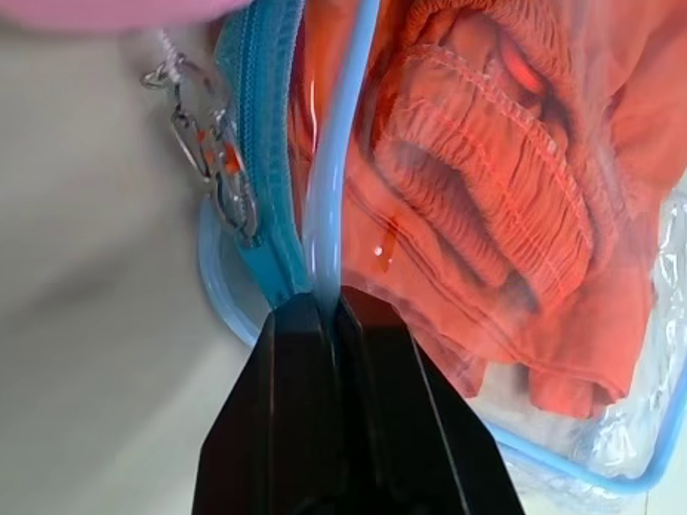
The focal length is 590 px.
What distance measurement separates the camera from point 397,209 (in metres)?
0.12

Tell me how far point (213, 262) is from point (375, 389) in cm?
6.9

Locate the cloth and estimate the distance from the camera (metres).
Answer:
[513,156], 0.127 metres

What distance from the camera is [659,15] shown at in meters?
0.17

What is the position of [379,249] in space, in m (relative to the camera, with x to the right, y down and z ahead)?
(0.007, -0.002, 0.125)

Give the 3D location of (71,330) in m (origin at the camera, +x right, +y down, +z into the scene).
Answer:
(-0.053, 0.014, 0.110)

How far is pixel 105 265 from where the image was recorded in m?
0.12

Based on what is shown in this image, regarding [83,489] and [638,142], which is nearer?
[83,489]

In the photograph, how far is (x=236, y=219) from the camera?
99 millimetres

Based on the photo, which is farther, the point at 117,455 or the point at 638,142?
the point at 638,142

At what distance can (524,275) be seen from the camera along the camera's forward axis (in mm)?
142

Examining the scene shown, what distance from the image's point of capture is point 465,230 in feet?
0.43

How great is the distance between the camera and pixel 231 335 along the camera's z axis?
0.13m

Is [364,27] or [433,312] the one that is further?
[433,312]

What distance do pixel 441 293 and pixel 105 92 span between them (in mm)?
84

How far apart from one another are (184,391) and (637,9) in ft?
0.51

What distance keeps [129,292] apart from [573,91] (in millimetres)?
110

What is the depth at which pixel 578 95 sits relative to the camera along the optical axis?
143 millimetres
